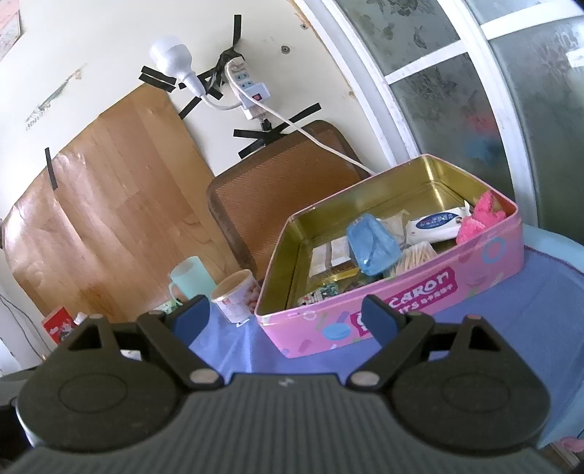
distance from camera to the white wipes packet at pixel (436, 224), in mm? About 322 mm
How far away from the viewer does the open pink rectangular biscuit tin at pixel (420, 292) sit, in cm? About 21.9 cm
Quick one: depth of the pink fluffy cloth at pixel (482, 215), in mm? About 231 mm
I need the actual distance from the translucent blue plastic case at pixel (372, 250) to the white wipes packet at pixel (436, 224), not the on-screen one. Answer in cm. About 10.5 cm
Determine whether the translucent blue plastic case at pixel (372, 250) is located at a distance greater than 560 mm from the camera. No
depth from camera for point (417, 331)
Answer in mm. About 74 mm
